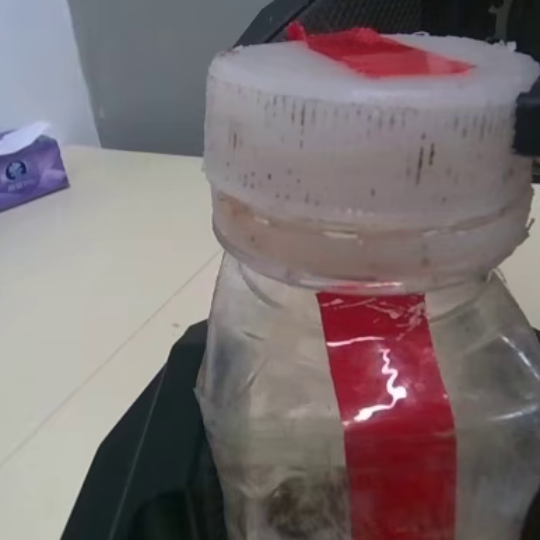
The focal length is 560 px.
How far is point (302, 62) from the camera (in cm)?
6.1
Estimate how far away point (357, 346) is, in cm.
6.0
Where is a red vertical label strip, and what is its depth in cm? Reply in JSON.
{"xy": [398, 421], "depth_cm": 5.7}
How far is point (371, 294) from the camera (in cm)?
6.0
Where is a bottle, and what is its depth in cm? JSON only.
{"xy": [329, 231], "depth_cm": 5.8}
